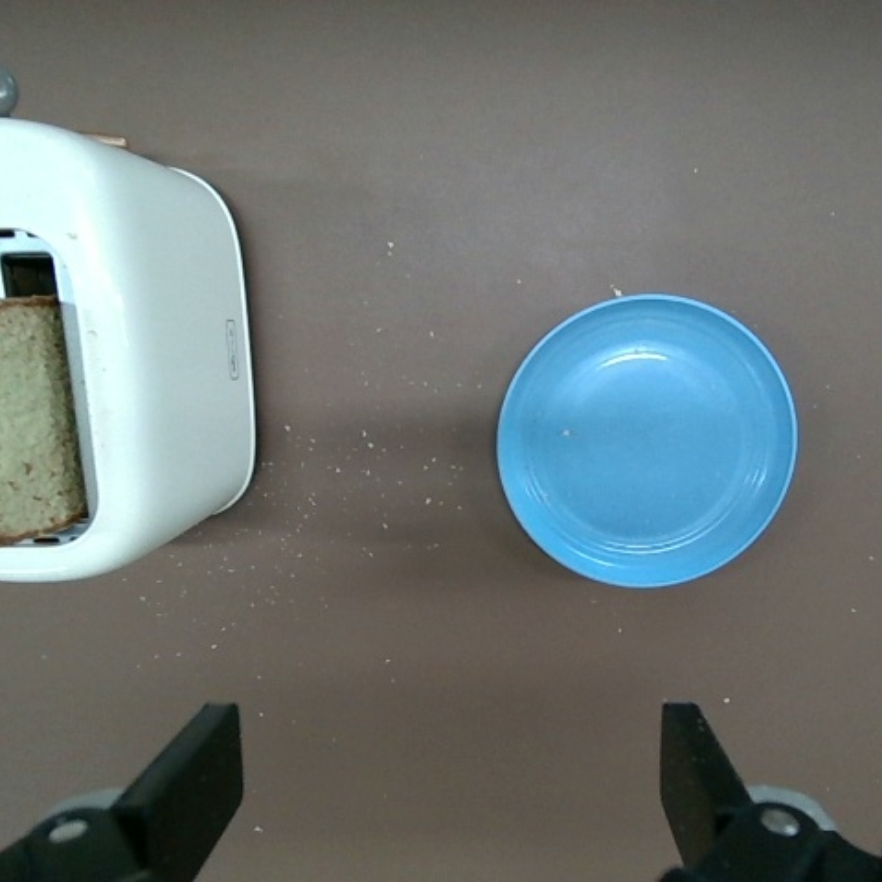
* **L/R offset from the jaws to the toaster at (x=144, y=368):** 162 mm left
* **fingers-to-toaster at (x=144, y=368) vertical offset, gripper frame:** 85 mm up
